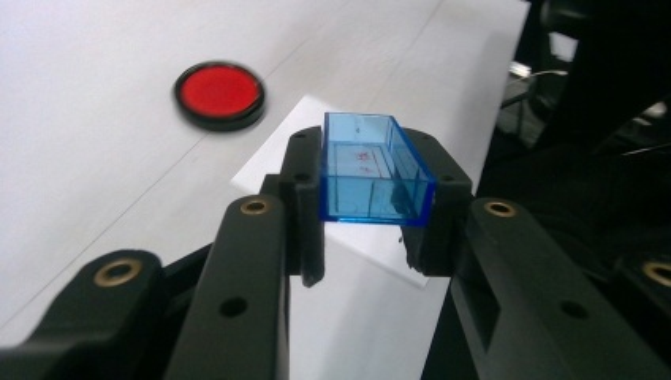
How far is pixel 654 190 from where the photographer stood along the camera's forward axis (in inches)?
11.93

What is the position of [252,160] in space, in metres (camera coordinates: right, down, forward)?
(-0.060, -0.021, 0.249)

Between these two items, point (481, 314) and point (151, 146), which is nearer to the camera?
point (481, 314)

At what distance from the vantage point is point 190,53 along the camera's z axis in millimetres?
301

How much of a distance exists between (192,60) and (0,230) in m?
0.181

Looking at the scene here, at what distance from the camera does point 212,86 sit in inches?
10.49

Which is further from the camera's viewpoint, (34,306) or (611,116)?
(611,116)

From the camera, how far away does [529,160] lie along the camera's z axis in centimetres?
33.4

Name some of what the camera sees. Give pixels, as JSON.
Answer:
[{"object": "blue cap", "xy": [372, 170]}]

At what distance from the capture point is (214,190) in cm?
23.1

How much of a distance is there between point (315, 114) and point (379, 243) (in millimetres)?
121

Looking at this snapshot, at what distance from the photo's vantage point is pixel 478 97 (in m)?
0.341

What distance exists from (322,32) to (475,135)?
7.27 inches

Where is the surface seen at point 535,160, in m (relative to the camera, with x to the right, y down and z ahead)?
(0.195, -0.029, 0.333)

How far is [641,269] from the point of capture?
2.39 inches

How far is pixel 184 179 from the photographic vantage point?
23.1cm

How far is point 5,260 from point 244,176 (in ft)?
0.447

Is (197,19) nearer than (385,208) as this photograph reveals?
No
